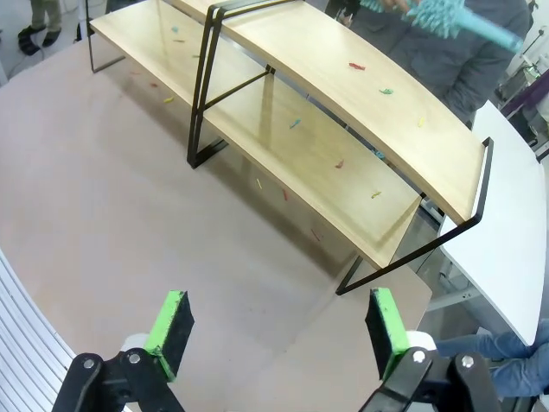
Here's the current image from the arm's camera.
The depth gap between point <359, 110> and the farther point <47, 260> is 12.8 cm.
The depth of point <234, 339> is 50.9 cm.
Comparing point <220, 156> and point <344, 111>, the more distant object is point <220, 156>.
